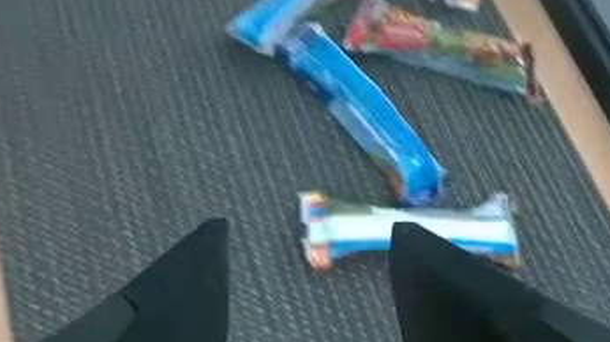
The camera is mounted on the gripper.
How far forward is the loose bars seen at (369,122), measured from the fingertips along where the gripper points? A rough figure will do.
=> 23 centimetres
Determine the left-right offset of the loose bars seen at (369,122) from the fingertips. A rough figure will do.
=> Right by 6 centimetres
